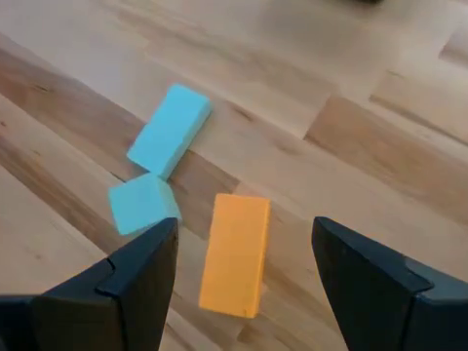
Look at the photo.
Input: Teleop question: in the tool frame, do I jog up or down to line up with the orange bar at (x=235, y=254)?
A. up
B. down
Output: B. down
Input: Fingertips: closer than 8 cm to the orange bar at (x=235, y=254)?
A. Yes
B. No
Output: A. Yes
